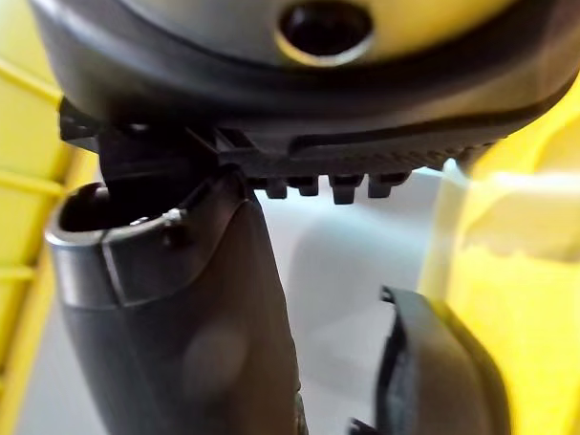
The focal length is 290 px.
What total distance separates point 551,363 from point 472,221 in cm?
10.5

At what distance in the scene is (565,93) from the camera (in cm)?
6.0

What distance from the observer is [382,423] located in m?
0.102

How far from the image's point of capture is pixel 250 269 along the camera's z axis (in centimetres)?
7.4

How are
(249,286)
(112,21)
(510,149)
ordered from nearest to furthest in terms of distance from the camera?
(112,21) → (249,286) → (510,149)

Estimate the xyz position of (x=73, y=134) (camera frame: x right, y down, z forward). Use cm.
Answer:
(-5.0, -1.9, 6.8)

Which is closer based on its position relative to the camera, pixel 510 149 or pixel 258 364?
pixel 258 364

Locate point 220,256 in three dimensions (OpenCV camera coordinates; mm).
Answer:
(-15, 9, 65)

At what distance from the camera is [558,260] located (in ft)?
0.302

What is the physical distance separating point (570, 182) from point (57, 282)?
0.511 feet

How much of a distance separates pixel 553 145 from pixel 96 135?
6.24 inches

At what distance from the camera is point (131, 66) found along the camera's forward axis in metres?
0.053

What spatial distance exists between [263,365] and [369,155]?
6.3 cm

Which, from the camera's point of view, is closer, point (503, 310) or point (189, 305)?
point (189, 305)

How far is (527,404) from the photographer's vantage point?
0.220 feet

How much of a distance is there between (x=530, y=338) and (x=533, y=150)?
89mm

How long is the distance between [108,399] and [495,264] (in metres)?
0.148

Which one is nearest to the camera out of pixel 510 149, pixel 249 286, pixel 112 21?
pixel 112 21

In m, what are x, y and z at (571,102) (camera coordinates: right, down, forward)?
(0.110, -0.045, 0.108)

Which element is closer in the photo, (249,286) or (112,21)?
(112,21)

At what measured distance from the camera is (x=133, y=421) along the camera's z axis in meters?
0.064

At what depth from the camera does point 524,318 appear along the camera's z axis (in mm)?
87

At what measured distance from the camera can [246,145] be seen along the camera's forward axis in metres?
0.071
